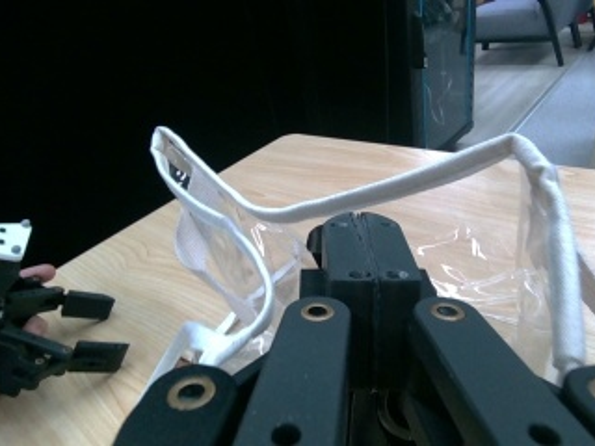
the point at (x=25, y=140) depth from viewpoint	95.4 cm
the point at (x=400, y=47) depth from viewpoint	136.3 cm
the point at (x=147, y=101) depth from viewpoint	115.6 cm
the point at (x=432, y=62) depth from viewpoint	158.8 cm
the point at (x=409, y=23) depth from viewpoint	133.1 cm
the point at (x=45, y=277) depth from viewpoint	39.1 cm
